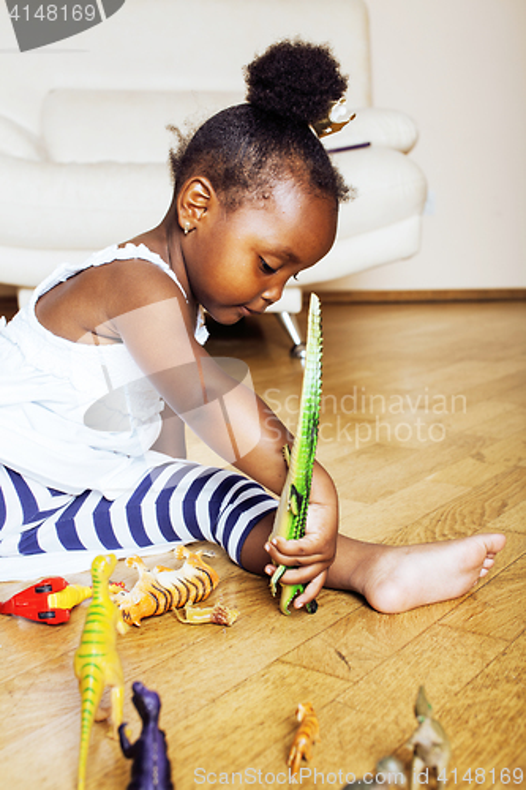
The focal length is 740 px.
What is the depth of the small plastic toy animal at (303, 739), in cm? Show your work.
Endpoints: (308, 701), (295, 775)
Physical span ≈ 4.7 cm
Span in pixels = √((308 - 295)² + (775 - 701)²) = 75 px
Distance = focal length · physical span / span in pixels = 740 · 4.7 / 75 = 46.4 cm
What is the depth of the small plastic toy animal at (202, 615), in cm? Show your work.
Endpoints: (173, 610), (239, 613)
Physical span ≈ 5.7 cm
Span in pixels = √((239 - 173)² + (613 - 610)²) = 66 px
Distance = focal length · physical span / span in pixels = 740 · 5.7 / 66 = 63.9 cm
